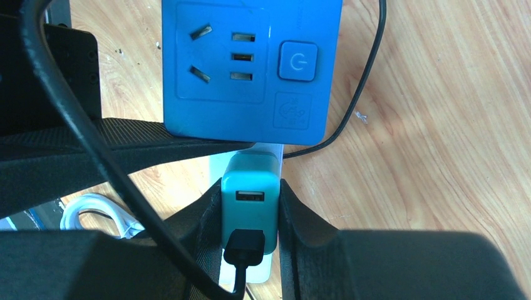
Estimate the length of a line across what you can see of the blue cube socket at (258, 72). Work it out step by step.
Physical span ~ 5.9 cm
Opposite edges: (163, 72), (332, 72)
Span in pixels = 332 - 163 = 169 px
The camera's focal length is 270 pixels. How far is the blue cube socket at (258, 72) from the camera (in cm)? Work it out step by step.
Distance = focal length * physical span / span in pixels = 270 * 5.9 / 169 = 9.4 cm
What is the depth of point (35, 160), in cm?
7.5
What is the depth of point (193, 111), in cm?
9.7
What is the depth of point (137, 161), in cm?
9.0
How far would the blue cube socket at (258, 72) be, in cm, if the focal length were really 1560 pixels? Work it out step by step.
Distance = focal length * physical span / span in pixels = 1560 * 5.9 / 169 = 54.5 cm
